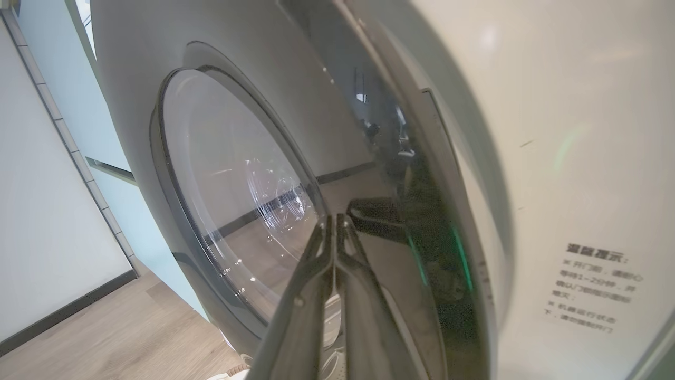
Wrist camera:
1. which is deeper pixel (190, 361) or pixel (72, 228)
Pixel (72, 228) is the farther one.
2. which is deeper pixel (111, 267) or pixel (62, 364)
Pixel (111, 267) is the farther one.
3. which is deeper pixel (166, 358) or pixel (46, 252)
Pixel (46, 252) is the farther one.
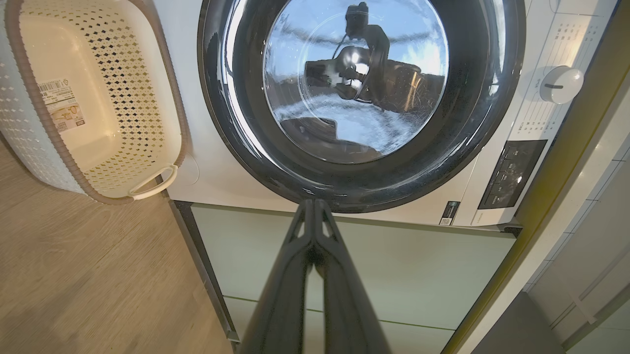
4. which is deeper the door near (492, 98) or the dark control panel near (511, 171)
The dark control panel is the farther one.
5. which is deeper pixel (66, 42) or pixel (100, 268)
Pixel (100, 268) is the farther one.
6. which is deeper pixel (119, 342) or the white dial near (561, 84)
Pixel (119, 342) is the farther one.
